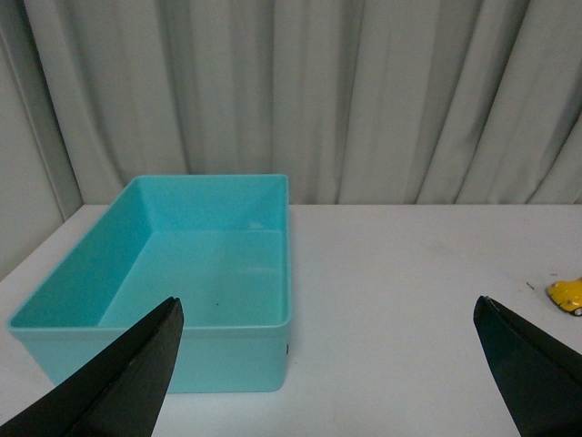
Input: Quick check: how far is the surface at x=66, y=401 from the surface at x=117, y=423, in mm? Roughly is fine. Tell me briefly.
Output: They're about 12 mm apart.
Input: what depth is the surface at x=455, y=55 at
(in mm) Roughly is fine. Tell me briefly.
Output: About 548 mm from the camera.
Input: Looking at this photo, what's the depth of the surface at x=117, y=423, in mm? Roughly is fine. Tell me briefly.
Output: Roughly 70 mm from the viewpoint.
